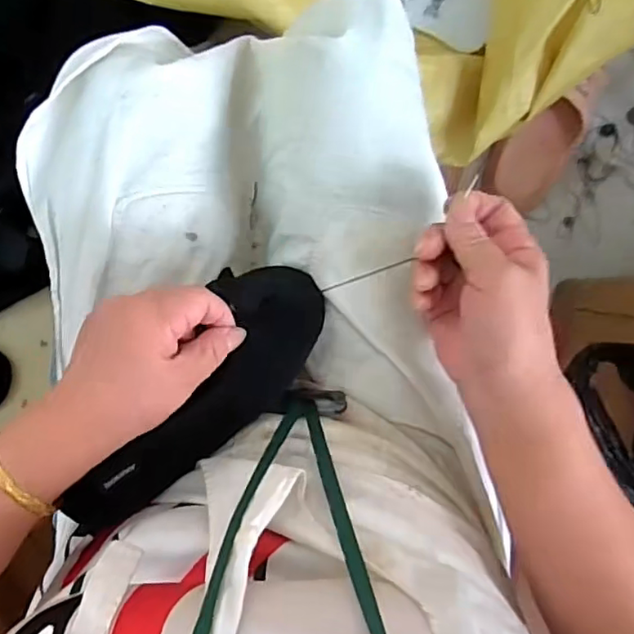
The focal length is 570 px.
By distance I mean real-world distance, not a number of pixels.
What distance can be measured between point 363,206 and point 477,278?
100mm

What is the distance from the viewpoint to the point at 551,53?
0.62 meters

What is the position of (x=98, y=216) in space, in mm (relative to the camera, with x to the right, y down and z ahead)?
(-161, -73, 409)

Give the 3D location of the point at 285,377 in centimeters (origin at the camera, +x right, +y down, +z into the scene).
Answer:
(-2.4, 4.3, 40.2)

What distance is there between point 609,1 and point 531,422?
0.45 metres

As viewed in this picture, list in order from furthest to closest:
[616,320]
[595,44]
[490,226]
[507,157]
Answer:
[507,157] > [616,320] > [595,44] > [490,226]

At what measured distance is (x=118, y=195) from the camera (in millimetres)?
410

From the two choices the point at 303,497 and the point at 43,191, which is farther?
the point at 43,191

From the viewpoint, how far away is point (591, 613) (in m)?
0.34

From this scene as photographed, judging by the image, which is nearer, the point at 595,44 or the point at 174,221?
the point at 174,221

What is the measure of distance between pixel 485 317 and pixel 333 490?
0.13 metres

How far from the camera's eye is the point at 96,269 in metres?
0.41

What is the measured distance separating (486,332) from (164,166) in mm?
253

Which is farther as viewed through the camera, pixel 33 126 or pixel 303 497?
pixel 33 126

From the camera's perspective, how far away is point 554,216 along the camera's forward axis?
35.08 inches

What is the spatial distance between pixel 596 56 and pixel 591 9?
0.156 feet

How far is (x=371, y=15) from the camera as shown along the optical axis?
1.380ft

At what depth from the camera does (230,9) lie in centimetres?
57.4

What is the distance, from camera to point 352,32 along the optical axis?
0.41m

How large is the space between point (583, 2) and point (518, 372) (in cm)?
42.4

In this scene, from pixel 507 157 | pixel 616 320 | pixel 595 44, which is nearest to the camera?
pixel 595 44

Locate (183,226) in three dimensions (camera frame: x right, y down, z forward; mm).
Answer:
(-102, -67, 428)

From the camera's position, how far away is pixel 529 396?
34.4 centimetres
